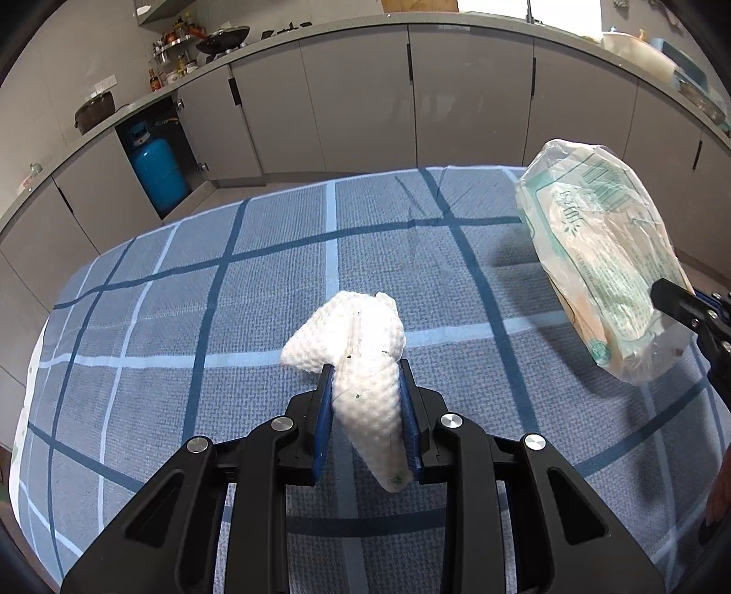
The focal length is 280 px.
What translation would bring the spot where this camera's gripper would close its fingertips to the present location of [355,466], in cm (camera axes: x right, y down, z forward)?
(-0.3, 4.9, -0.6)

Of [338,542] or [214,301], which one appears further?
[214,301]

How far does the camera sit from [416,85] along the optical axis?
0.768 meters

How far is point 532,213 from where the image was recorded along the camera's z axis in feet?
0.438

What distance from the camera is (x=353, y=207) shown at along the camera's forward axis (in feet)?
0.836

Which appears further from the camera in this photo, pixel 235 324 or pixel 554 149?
pixel 235 324

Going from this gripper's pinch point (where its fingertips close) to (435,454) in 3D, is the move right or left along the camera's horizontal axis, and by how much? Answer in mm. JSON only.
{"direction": "right", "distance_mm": 21}

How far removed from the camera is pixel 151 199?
3.977 feet

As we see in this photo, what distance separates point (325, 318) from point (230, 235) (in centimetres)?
19.6

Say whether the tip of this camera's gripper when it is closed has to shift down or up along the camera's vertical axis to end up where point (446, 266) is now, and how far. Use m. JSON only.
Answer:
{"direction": "up", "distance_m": 0.059}

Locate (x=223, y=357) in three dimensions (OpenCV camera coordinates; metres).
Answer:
(-0.096, 0.040, 0.176)

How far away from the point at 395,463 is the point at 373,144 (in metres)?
1.162

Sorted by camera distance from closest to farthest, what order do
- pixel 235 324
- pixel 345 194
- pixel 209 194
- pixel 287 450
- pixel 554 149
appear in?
pixel 287 450
pixel 554 149
pixel 235 324
pixel 345 194
pixel 209 194

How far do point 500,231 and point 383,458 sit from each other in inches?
7.99

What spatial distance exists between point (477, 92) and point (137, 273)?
41.37 inches

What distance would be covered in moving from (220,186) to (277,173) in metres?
0.476

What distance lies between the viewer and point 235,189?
1.461m

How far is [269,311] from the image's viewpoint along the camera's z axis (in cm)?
19.4

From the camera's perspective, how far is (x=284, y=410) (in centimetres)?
14.8

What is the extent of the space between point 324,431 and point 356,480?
0.194 ft

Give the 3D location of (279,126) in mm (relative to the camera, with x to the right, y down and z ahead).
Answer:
(-375, -787, 1065)

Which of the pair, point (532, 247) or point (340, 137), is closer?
point (532, 247)

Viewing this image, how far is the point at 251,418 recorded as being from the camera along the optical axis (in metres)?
0.147

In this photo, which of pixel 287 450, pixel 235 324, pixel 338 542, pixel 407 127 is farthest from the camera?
pixel 407 127

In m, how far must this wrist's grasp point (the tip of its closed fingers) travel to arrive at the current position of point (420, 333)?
0.052

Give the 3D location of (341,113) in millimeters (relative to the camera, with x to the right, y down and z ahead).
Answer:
(-81, -745, 946)

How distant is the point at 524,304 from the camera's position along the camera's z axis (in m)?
0.172
